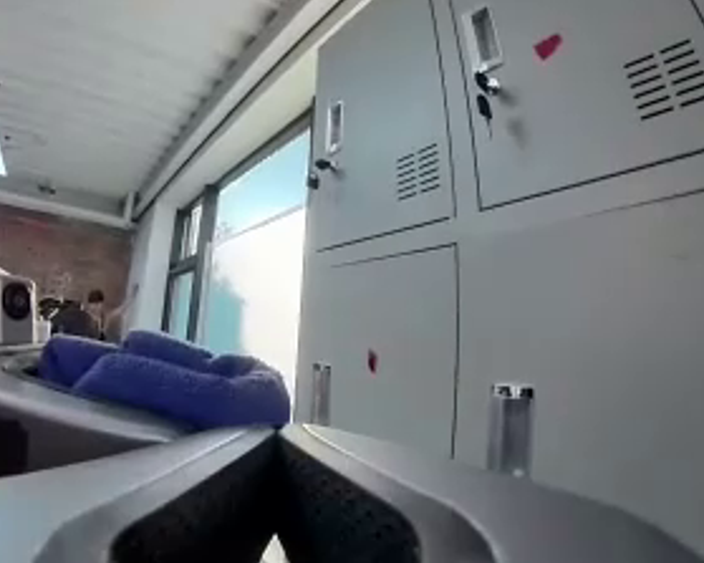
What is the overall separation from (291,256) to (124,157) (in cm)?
218.5

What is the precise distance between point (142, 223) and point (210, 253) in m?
1.264

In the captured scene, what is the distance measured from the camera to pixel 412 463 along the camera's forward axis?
0.091m

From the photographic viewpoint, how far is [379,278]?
1.682 feet

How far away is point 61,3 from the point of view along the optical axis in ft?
4.396

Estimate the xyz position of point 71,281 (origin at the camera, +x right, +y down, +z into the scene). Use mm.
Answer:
(-2840, 47, 3266)

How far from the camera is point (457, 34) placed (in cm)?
44.8

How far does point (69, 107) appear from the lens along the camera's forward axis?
219.1cm

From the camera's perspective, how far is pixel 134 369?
0.368 ft

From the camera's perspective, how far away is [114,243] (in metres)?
3.593

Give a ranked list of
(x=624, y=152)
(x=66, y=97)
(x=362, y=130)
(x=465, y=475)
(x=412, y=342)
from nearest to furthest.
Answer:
1. (x=465, y=475)
2. (x=624, y=152)
3. (x=412, y=342)
4. (x=362, y=130)
5. (x=66, y=97)

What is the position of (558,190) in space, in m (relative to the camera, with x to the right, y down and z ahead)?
(0.201, -0.084, 0.349)

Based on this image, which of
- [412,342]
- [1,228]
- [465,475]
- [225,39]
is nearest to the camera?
[465,475]

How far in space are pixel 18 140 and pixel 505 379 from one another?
3960mm

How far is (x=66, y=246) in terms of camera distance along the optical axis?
10.683 feet

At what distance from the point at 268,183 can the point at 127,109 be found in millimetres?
1256

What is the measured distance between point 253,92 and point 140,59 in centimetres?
75.9

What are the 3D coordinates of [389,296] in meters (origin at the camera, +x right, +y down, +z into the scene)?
(0.049, 0.020, 0.497)

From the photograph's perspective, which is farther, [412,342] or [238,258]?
[238,258]

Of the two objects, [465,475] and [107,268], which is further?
[107,268]

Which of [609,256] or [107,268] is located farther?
[107,268]

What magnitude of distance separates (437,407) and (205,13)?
2.131 metres

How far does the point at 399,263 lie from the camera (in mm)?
490
